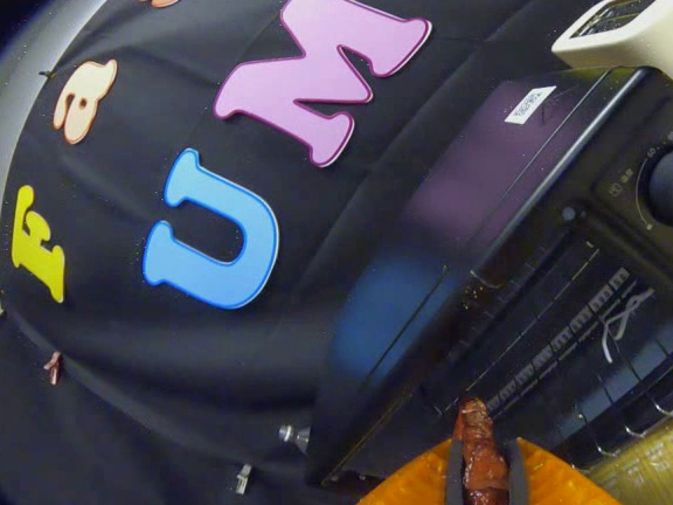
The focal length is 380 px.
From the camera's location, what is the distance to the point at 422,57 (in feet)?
1.95

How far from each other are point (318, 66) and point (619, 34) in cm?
54.6

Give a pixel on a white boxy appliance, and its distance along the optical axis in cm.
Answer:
(672, 47), 16.5 cm

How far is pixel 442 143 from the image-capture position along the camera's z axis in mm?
643

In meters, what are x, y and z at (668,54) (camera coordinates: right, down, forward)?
(0.223, -0.191, 0.171)

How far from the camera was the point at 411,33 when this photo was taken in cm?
58.1

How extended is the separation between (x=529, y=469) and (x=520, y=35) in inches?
29.09

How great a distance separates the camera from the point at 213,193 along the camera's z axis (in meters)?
0.76

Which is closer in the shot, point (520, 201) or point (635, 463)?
point (520, 201)

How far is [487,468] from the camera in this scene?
93 millimetres

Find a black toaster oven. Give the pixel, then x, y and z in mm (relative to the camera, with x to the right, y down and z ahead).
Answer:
[540,192], at (65, -25, 112)

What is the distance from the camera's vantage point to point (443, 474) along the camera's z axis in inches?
3.83

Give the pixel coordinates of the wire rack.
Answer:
(608, 346)

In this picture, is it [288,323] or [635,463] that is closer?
[635,463]

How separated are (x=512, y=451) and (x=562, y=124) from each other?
0.14 metres

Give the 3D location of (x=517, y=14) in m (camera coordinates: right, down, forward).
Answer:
(0.265, -0.518, 0.521)

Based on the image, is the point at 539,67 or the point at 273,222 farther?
the point at 273,222

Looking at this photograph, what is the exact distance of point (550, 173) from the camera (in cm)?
11.0

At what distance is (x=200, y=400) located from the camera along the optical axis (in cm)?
93.1

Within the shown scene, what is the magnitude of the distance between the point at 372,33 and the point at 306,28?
0.13 metres
